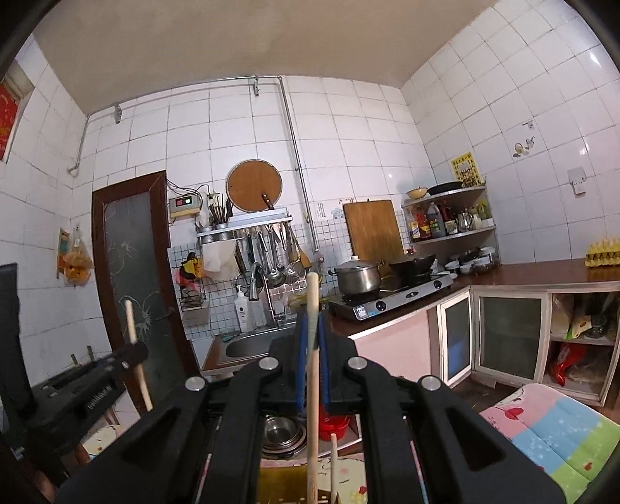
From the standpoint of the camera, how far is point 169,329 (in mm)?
1299

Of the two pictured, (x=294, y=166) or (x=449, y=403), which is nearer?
(x=449, y=403)

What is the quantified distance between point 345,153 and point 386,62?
43.31 inches

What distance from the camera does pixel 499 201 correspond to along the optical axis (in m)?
1.386

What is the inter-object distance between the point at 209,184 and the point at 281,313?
3.142ft

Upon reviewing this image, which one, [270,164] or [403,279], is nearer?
[403,279]

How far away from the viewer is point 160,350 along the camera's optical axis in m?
1.264

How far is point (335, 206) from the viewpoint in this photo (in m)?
1.662

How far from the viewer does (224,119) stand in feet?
4.879

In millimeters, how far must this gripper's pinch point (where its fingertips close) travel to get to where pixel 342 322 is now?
1101

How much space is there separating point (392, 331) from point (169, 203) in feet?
5.003

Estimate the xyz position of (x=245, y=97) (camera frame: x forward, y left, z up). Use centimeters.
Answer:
(154.7, 51.6, 124.0)

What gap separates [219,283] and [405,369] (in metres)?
1.215

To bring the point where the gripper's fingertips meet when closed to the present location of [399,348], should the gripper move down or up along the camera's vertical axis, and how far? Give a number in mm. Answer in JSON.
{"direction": "down", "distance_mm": 460}

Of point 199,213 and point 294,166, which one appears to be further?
point 294,166

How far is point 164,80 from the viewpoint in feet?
4.059

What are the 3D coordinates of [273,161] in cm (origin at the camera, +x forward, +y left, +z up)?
(156.5, 26.0, 64.6)

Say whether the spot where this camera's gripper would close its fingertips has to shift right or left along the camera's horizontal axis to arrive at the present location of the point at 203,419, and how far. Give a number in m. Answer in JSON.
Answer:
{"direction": "left", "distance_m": 0.034}

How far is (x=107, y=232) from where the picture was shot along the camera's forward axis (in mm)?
1210

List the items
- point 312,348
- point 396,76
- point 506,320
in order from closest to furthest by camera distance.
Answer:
point 312,348 < point 506,320 < point 396,76

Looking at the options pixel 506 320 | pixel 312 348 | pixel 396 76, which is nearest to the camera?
pixel 312 348

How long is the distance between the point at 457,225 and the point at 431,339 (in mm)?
910

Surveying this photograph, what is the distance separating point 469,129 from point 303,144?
4.605ft

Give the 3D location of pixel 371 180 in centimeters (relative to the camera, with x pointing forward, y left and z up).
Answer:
(178.1, -47.9, 58.1)

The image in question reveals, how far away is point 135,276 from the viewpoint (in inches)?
49.64

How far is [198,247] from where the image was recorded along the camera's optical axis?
53.89 inches

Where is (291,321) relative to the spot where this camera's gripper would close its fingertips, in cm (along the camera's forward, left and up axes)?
(126.8, 11.6, -36.8)
